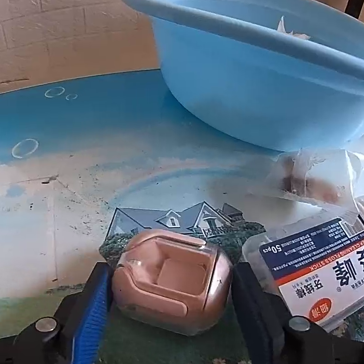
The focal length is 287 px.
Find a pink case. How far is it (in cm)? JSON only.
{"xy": [171, 288], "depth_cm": 10.5}
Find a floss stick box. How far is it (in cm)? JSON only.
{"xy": [327, 271], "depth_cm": 11.2}
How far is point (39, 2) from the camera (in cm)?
47.9
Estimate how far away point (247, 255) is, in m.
0.121
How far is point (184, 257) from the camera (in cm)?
11.2
